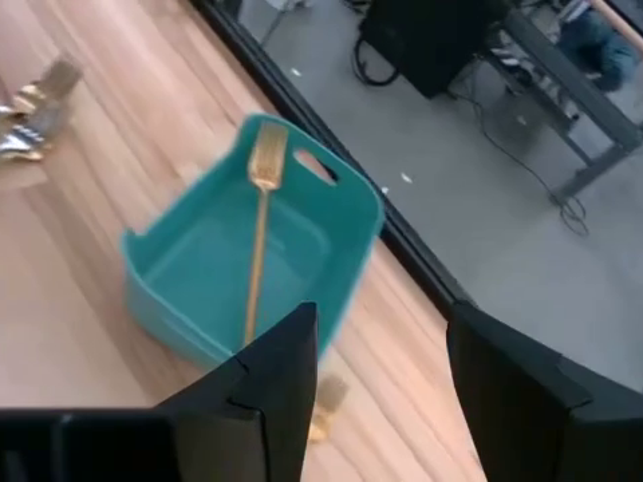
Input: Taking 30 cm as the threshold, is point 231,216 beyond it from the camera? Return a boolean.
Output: True
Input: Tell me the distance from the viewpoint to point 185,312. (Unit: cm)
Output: Roughly 33.9 cm.
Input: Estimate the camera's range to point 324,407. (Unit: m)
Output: Roughly 0.342 m.
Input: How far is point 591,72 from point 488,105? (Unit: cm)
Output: Roughly 61.4 cm.
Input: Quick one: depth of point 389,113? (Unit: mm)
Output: Roughly 2239 mm.
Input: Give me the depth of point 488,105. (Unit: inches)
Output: Roughly 111.7 in.
